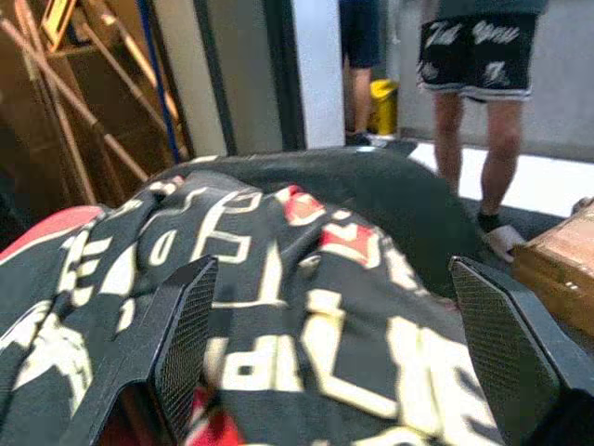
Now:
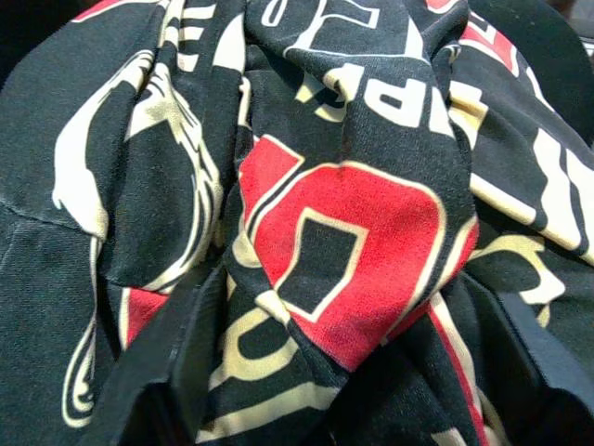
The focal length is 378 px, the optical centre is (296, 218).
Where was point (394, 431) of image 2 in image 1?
out of view
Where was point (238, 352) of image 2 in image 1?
out of view
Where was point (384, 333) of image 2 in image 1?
out of view
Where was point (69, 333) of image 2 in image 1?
out of view
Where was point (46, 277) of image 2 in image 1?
out of view
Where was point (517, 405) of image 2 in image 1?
out of view
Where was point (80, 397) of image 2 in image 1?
out of view
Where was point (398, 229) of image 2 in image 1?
out of view
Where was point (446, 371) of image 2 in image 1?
out of view
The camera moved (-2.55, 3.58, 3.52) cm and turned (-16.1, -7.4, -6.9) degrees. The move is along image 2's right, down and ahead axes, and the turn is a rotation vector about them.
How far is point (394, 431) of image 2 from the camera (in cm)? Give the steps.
Same point in image 1: out of view, so can't triangulate
Depth ≈ 8.3 cm
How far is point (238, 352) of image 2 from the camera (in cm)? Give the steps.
Same point in image 1: out of view, so can't triangulate
Depth ≈ 9.0 cm
